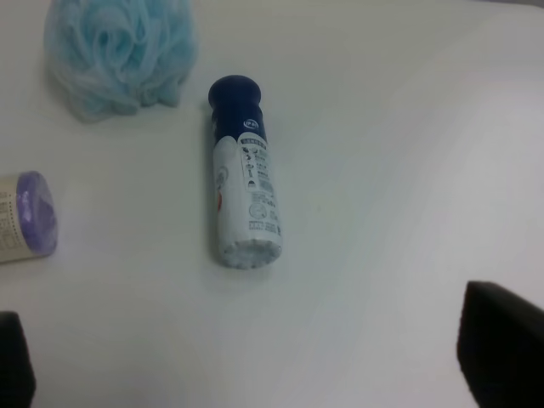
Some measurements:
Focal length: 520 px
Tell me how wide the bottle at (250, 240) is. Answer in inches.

around 1.8 in

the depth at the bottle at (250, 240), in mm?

around 365 mm

